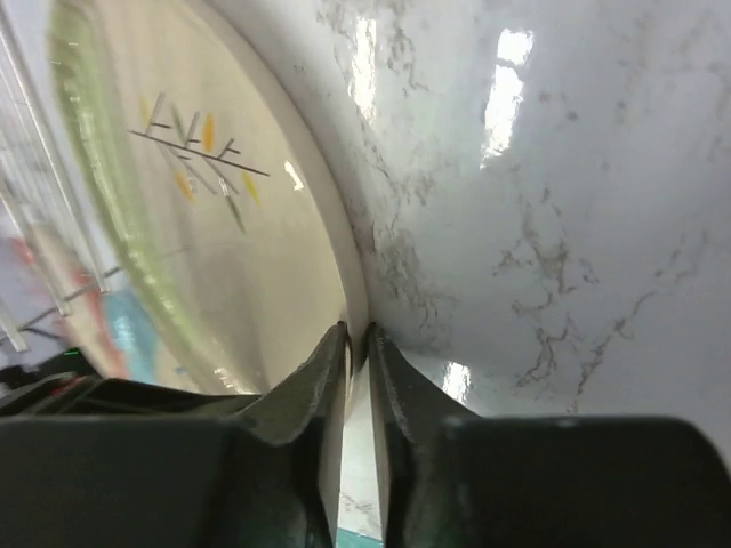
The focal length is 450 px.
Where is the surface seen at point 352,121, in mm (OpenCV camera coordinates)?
(-3, -40, 116)

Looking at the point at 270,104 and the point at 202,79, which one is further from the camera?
the point at 202,79

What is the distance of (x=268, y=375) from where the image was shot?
220 millimetres

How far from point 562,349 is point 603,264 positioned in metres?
0.03

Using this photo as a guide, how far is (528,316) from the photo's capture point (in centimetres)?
10.7

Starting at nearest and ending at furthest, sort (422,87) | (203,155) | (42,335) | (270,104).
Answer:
(422,87) < (270,104) < (203,155) < (42,335)

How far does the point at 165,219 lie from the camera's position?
0.738ft

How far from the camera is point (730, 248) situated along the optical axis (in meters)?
0.07

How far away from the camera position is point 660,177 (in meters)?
0.07

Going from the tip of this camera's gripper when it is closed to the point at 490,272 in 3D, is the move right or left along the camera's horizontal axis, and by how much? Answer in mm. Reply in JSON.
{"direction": "right", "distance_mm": 33}

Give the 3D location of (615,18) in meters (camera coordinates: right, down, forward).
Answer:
(0.040, -0.040, 0.070)

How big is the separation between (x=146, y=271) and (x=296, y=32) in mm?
209

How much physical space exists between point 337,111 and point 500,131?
0.151 feet

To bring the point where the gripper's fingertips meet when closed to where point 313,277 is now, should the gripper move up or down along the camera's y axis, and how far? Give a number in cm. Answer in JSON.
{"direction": "up", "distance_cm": 2.0}

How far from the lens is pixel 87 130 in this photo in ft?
0.79

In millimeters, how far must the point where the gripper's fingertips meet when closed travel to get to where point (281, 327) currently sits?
51

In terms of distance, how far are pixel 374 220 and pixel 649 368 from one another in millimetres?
75

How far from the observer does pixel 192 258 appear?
0.22 metres

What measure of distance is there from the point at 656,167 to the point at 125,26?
183mm

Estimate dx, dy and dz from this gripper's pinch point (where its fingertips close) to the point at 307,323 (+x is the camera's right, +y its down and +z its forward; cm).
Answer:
(-1.9, -0.2, 2.3)

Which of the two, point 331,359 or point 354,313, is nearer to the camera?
point 331,359

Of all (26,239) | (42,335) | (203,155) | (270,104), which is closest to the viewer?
(270,104)

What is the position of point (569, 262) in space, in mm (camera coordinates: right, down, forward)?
(43, -3, 94)

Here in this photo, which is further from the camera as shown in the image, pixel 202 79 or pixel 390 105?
pixel 202 79

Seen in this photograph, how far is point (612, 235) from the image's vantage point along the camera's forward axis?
0.09 meters

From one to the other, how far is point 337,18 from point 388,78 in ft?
0.06

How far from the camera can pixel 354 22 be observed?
10.2cm
